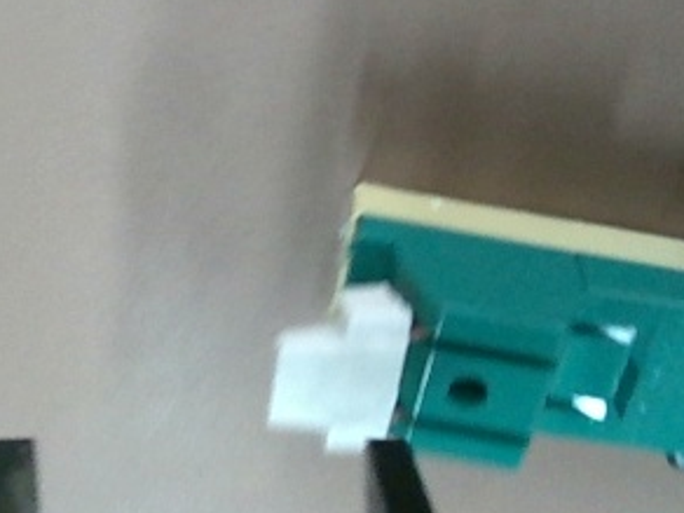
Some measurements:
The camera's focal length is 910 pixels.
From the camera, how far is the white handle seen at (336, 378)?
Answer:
0.204m
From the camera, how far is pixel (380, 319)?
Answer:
0.198m
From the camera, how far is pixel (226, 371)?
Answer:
0.261m
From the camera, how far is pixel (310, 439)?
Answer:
0.272m
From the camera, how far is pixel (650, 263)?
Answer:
0.219m
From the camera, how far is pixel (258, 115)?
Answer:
0.220m
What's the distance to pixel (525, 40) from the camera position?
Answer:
0.208m
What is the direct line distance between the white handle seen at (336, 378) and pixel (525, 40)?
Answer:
0.088m
